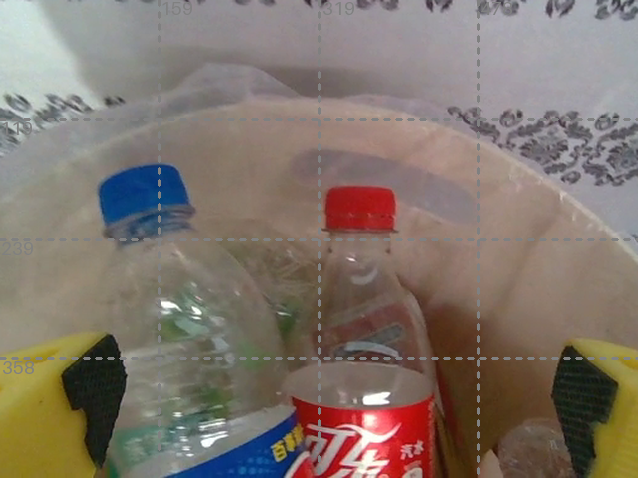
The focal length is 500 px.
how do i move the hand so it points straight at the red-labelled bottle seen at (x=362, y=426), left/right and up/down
Adjust 0.9 centimetres right and 8.2 centimetres down.
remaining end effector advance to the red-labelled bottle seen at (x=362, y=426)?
Estimated 4.8 centimetres.
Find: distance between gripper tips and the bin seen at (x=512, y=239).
About 13.7 centimetres.
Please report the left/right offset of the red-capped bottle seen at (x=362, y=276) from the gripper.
I'd say 1.1 centimetres right.
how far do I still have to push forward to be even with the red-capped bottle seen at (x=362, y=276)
Still 11.1 centimetres.
